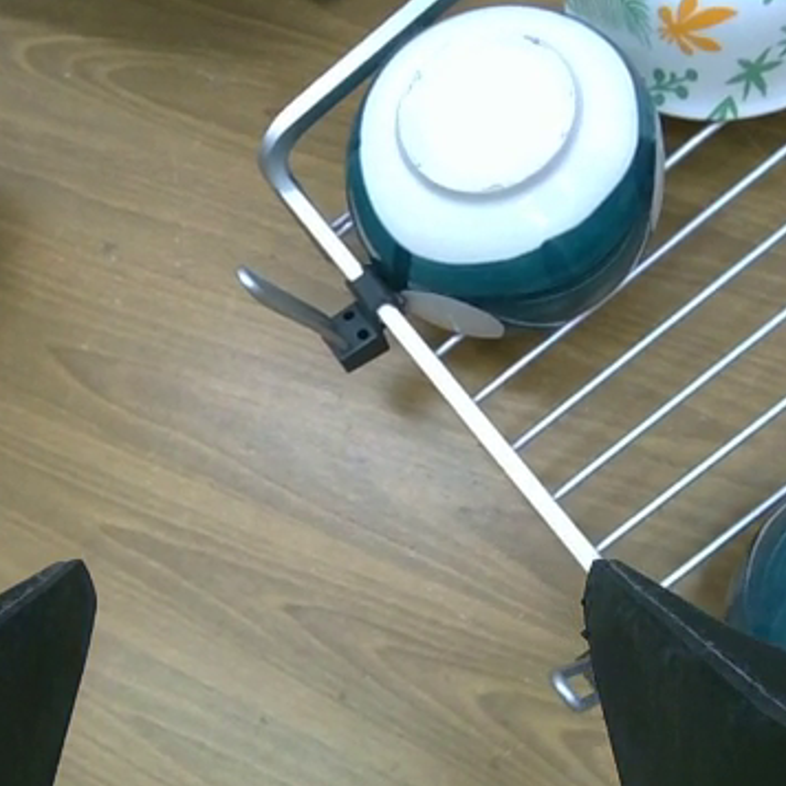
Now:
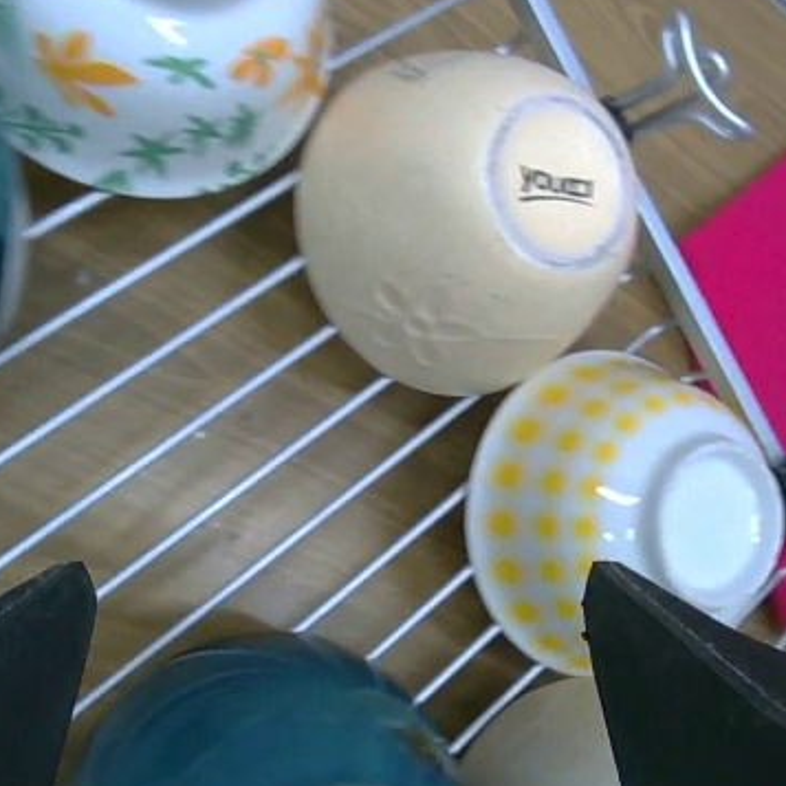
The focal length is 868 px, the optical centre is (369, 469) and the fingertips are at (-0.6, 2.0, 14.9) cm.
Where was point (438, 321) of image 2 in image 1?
out of view
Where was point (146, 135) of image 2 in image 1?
[747, 58]
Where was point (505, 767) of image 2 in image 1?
out of view
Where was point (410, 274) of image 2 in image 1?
out of view
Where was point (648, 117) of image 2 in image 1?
out of view
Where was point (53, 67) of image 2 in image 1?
[672, 29]
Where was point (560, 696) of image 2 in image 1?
out of view
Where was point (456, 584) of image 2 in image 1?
out of view
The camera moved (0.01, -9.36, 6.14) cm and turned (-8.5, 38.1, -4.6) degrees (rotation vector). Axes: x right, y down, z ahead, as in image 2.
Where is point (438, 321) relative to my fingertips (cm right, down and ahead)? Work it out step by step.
In image 1: out of view, so can't triangulate
Depth by eye ≈ 25.3 cm
Right of the camera = (x − centre x) × depth ÷ focal length = (438 − 369) × 25.3 ÷ 868 = 2.0 cm
Down from the camera = (y − centre y) × depth ÷ focal length = (321 − 469) × 25.3 ÷ 868 = -4.3 cm
From the fingertips = (right, down, depth) − fingertips = (2.0, -4.3, 25.3) − (-0.6, 2.0, 14.9) = (2.6, -6.3, 10.4) cm
Between the fingers? no
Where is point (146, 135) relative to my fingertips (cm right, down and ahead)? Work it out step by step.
In image 1: (747, 58)
Lens distortion: small
Corrected for the turn = (747, 58) rotated by (8.5, -38.1, 4.6) degrees = (186, -71)
Shift in y = -71 − 135 = -206 px
Pixels from centre = -71 − 469 = -540 px
Depth = (focal length × move down − pixels from centre × move ahead) ÷ shift = (868 × (-9.36) − (-540) × 6.14) ÷ (-206) = (-8124.48 − (-3315.6)) ÷ (-206) = -4808.88 ÷ (-206) = 23.3 cm
Right of the camera = (x − centre x) × depth ÷ focal length = (146 − 369) × 23.3 ÷ 868 = -6.0 cm
Down from the camera = (y − centre y) × depth ÷ focal length = (135 − 469) × 23.3 ÷ 868 = -9.0 cm
From the fingertips = (right, down, depth) − fingertips = (-6.0, -9.0, 23.3) − (-0.6, 2.0, 14.9) = (-5.4, -11.0, 8.4) cm
Between the fingers? no
